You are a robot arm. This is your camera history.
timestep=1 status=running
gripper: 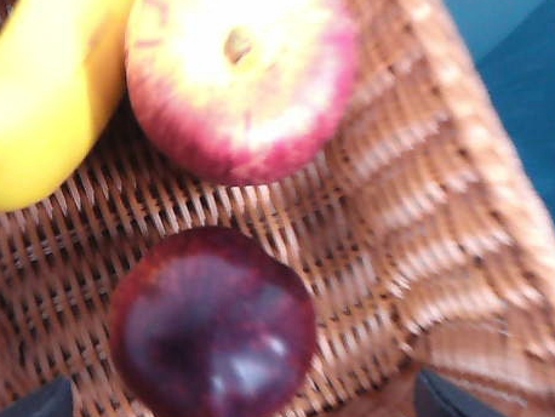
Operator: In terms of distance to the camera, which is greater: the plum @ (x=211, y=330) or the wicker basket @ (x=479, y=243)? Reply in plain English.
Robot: The wicker basket.
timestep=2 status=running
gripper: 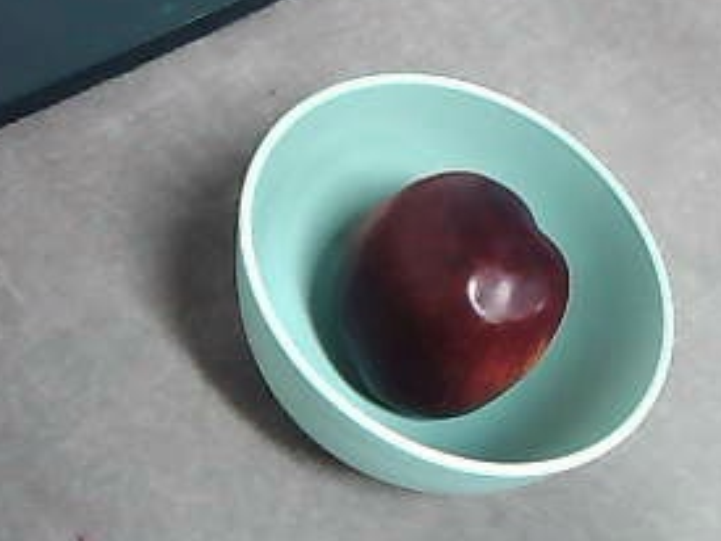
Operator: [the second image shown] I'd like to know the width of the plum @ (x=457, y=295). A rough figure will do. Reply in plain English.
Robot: Roughly 58 mm.
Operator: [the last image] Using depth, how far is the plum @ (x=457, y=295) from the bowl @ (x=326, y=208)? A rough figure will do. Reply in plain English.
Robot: About 65 mm.
